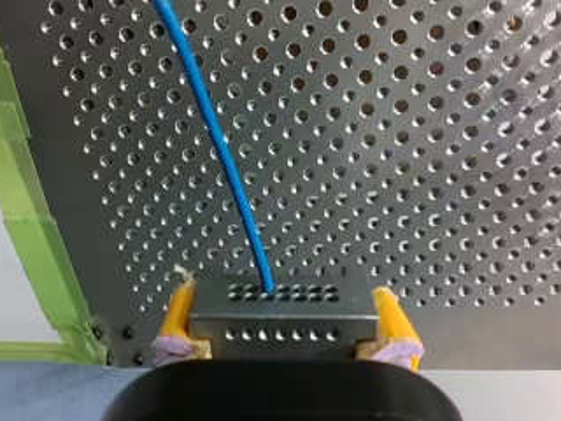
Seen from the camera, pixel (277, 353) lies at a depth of 11.0 centimetres.
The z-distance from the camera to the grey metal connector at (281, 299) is 11.3 centimetres.
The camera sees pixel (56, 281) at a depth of 43.2 centimetres.
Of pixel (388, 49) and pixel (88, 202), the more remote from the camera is pixel (88, 202).
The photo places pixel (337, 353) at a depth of 11.0 centimetres.
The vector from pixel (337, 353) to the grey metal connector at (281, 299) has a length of 1.6 centimetres.
